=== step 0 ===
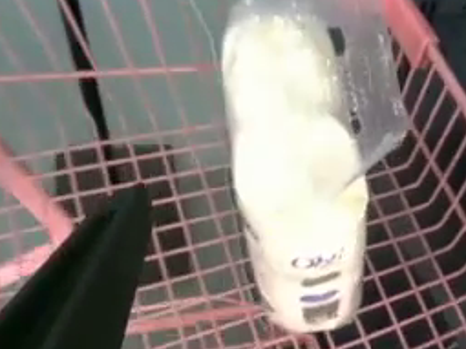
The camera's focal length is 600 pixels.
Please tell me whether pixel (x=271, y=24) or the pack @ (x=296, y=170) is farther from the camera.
It would be pixel (x=271, y=24).

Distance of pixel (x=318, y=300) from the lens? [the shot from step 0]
I'd say 374 millimeters.

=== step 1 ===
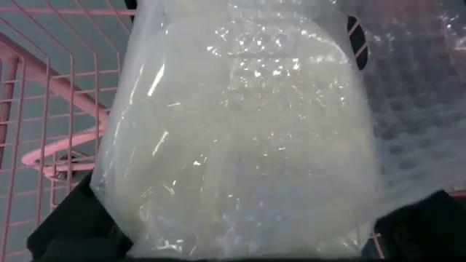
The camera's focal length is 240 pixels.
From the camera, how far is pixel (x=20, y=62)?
It's 284 millimeters away.

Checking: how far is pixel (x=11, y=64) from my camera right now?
Depth: 271 millimeters.

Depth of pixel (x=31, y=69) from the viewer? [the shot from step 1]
292 millimeters or so.

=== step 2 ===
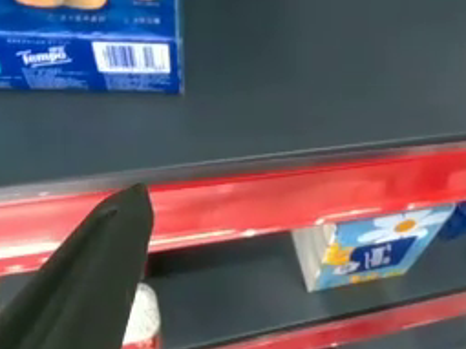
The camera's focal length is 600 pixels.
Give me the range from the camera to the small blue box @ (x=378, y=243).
About 649 millimeters from the camera.

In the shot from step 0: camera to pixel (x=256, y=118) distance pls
329 millimeters or so.

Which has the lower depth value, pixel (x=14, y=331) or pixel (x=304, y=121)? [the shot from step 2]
Pixel (x=14, y=331).

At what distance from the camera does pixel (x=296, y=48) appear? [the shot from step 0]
It's roughly 351 millimeters from the lens.

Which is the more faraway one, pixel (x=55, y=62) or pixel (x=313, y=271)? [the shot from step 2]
I think pixel (x=313, y=271).

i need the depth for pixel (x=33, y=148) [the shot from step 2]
Approximately 358 millimeters.

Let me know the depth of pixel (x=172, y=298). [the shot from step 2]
The camera is 756 millimeters from pixel (x=172, y=298).

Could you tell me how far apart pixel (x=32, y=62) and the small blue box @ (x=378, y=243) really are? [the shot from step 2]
Around 420 millimeters, point to point.

